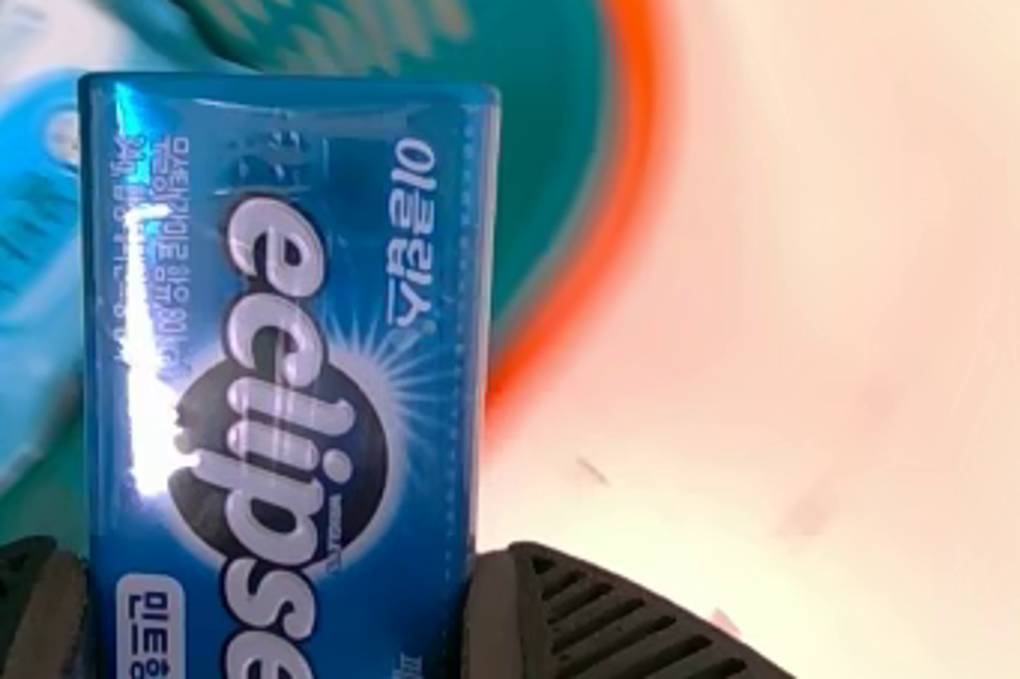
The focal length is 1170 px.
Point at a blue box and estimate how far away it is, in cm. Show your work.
Position in the image: (288, 231)
Edges: (91, 462), (474, 462)
Apparent size = 474 - 91 = 383 px
Physical size ≈ 3.7 cm
Distance from the camera = focal length * physical size / apparent size = 1170 * 3.7 / 383 = 11.3 cm
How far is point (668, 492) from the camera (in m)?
0.286
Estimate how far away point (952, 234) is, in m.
0.297
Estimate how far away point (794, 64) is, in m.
0.278
